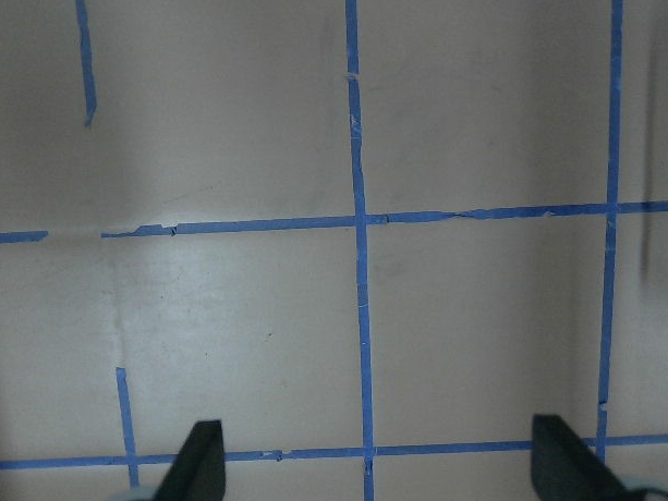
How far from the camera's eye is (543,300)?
49.5 centimetres

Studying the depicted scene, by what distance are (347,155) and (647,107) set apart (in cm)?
28.1

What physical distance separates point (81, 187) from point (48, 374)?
0.194 metres

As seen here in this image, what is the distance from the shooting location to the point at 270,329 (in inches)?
19.84

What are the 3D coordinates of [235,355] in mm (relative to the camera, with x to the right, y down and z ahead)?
(-98, 105, 509)

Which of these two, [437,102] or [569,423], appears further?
[569,423]

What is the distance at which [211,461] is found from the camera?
13.3 cm

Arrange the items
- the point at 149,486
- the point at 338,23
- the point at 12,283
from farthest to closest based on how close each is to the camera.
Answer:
the point at 149,486, the point at 12,283, the point at 338,23

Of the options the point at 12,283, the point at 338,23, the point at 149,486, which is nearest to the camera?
the point at 338,23

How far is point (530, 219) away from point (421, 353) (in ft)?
0.550

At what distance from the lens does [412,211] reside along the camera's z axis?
48.2 cm

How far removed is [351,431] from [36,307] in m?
0.339

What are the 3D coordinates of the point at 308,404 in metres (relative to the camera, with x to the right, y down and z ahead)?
(-0.025, 0.157, 0.517)

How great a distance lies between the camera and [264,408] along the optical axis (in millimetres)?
518

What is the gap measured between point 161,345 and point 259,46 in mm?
304

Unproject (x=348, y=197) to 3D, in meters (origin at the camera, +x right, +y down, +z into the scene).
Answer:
(0.013, -0.050, 0.481)

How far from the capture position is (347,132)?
47.0 cm

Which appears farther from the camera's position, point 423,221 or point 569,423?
point 569,423

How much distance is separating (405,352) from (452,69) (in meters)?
0.273

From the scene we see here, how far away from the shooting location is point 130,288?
498 millimetres

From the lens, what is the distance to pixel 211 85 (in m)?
0.465

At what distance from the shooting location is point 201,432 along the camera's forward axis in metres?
0.137
